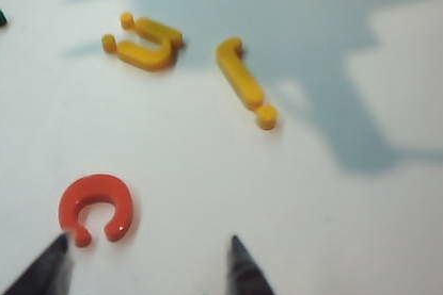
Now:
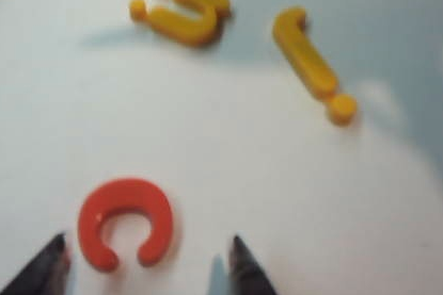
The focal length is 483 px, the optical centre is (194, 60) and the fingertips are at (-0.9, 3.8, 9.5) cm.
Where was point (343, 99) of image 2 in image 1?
[268, 109]
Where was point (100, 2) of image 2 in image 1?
[79, 38]
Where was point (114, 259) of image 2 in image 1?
[88, 236]
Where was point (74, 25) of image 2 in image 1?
[58, 56]
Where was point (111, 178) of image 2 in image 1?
[86, 175]
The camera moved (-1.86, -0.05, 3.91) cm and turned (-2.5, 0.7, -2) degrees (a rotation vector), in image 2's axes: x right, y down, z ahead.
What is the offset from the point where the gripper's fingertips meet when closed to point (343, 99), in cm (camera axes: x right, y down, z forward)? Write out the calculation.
In image 1: (268, 109)
Lens distortion: small
Corrected for the turn = (268, 109) rotated by (2.5, -0.7, 2) degrees = (260, 90)
Disparity in x = 260 - 343 = -83 px
Pixels from centre = 260 - 194 = 66 px
Depth = (focal length × move right - pixels from centre × move ahead) / disparity = (483 × (-1.86) - 66 × 3.91) / (-83) = (-898.38 - 258.06) / (-83) = -1156.44 / (-83) = 13.9 cm
Right of the camera = (x - centre x) × depth / focal length = (343 - 194) × 13.9 / 483 = 4.3 cm
Down from the camera = (y - centre y) × depth / focal length = (99 - 60) × 13.9 / 483 = 1.1 cm
From the fingertips = (right, down, depth) - fingertips = (4.3, 1.1, 13.9) - (-0.9, 3.8, 9.5) = (5.2, -2.7, 4.4) cm
Between the fingers? no
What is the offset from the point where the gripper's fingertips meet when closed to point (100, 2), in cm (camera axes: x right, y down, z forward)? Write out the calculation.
In image 1: (79, 38)
Lens distortion: small
Corrected for the turn = (79, 38) rotated by (2.5, -0.7, 2) degrees = (74, 13)
Disparity in x = 74 - 100 = -26 px
Pixels from centre = 74 - 194 = -120 px
Depth = (focal length × move right - pixels from centre × move ahead) / disparity = (483 × (-1.86) - (-120) × 3.91) / (-26) = (-898.38 - (-469.2)) / (-26) = -429.18 / (-26) = 16.5 cm
Right of the camera = (x - centre x) × depth / focal length = (100 - 194) × 16.5 / 483 = -3.2 cm
Down from the camera = (y - centre y) × depth / focal length = (2 - 60) × 16.5 / 483 = -2.0 cm
From the fingertips = (right, down, depth) - fingertips = (-3.2, -2.0, 16.5) - (-0.9, 3.8, 9.5) = (-2.3, -5.8, 7.0) cm
Between the fingers? no
